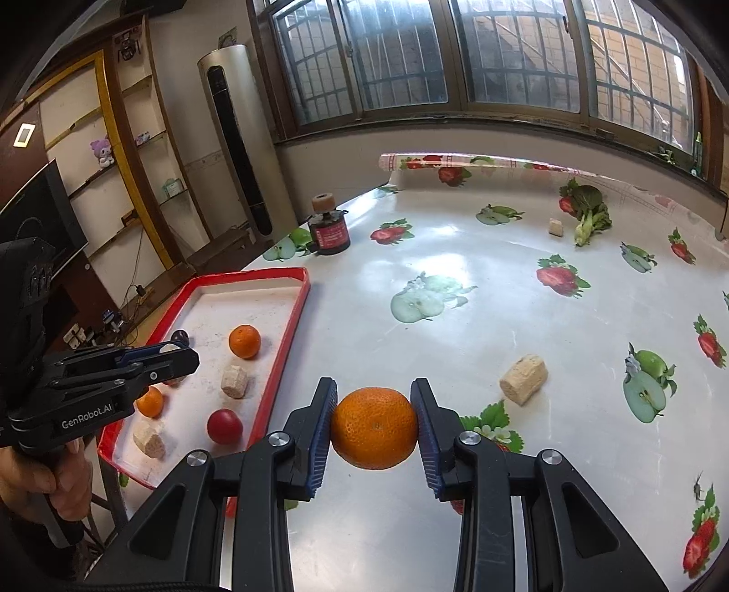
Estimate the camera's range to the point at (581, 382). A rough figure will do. 19 cm.
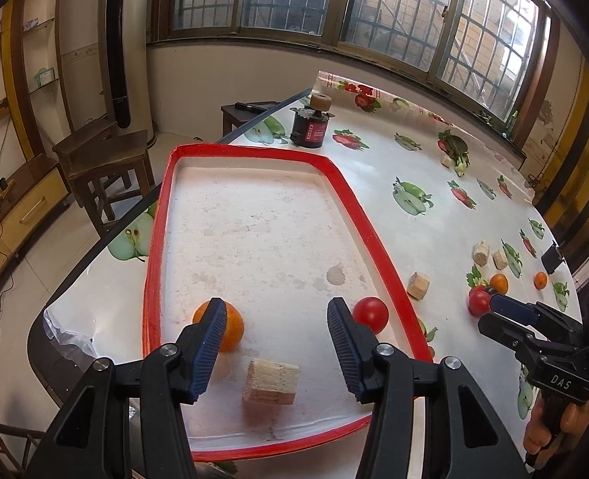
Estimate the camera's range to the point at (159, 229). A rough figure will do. 18 cm.
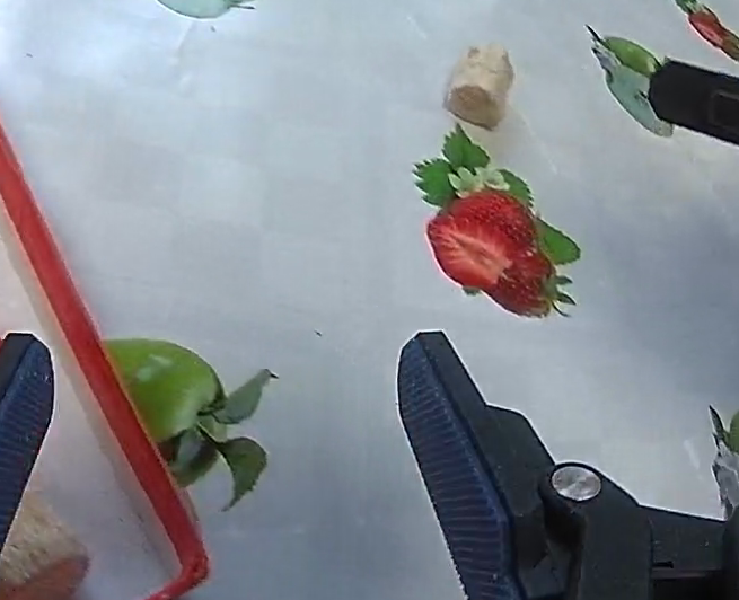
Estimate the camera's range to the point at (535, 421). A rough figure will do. 25 cm.
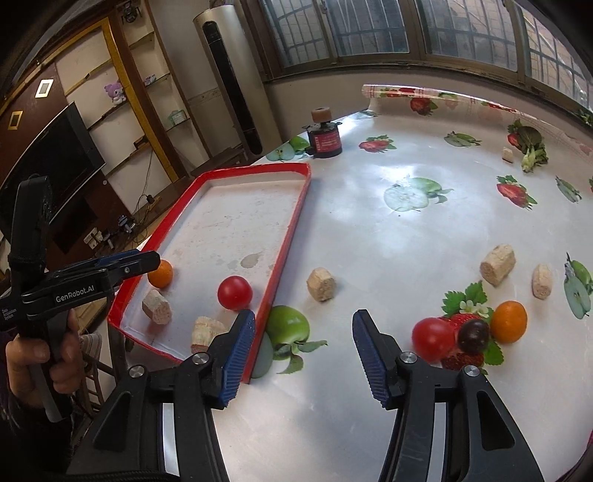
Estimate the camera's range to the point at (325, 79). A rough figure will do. 131 cm.
